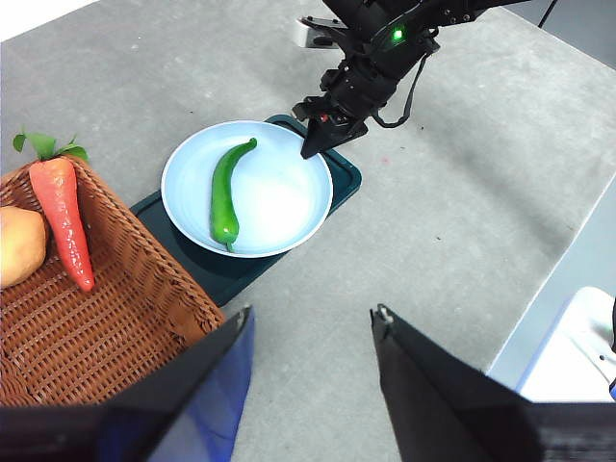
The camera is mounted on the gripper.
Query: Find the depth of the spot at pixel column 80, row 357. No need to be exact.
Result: 414mm
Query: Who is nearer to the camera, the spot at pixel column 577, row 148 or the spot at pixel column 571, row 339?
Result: the spot at pixel column 571, row 339
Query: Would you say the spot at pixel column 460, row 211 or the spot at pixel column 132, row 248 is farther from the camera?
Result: the spot at pixel column 460, row 211
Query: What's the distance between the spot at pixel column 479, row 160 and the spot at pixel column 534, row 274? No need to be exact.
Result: 182mm
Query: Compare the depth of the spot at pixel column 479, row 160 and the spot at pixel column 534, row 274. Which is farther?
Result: the spot at pixel column 479, row 160
